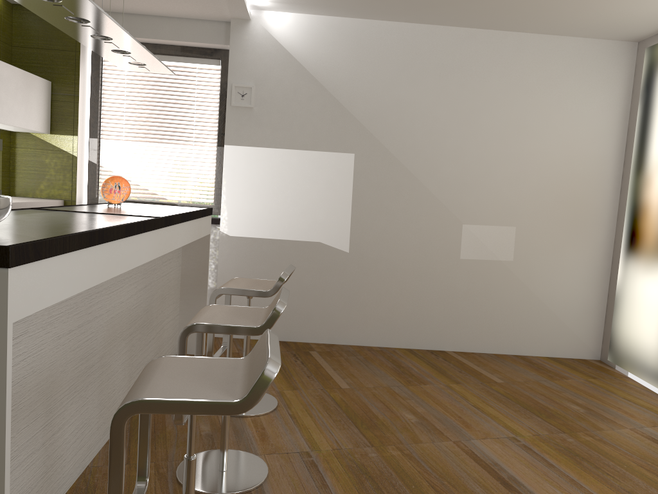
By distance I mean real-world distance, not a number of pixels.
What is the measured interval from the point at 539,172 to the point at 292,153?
2118 millimetres

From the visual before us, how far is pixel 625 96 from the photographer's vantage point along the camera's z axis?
485 cm

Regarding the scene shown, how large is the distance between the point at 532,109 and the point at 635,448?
111 inches

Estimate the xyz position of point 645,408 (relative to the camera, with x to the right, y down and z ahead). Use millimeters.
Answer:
(2163, 1105, 3895)

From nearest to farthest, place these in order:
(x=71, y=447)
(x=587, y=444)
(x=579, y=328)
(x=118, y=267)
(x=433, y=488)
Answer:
(x=118, y=267) < (x=71, y=447) < (x=433, y=488) < (x=587, y=444) < (x=579, y=328)

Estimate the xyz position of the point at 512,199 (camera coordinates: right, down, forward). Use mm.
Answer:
(1579, -412, 4904)

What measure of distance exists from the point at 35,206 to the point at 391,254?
9.37 feet

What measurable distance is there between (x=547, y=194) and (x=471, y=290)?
105cm

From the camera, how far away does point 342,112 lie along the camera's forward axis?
478 centimetres

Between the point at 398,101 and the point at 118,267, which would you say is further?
the point at 398,101

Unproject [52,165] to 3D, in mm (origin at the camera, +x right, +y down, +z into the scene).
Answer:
(-2349, -690, 4838)

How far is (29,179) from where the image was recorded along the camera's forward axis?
4.84 meters

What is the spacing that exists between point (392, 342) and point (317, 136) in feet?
6.22

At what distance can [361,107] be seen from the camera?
188 inches

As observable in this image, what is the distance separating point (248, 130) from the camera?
476cm

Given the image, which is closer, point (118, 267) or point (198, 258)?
point (118, 267)

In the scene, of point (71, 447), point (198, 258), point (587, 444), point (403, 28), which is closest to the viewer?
point (71, 447)

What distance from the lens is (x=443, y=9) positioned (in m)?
4.34

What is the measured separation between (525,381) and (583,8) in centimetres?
276

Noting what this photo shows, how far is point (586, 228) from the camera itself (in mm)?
4950

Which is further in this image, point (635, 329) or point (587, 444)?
point (635, 329)

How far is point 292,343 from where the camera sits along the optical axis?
491cm

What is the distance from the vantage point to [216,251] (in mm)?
4966
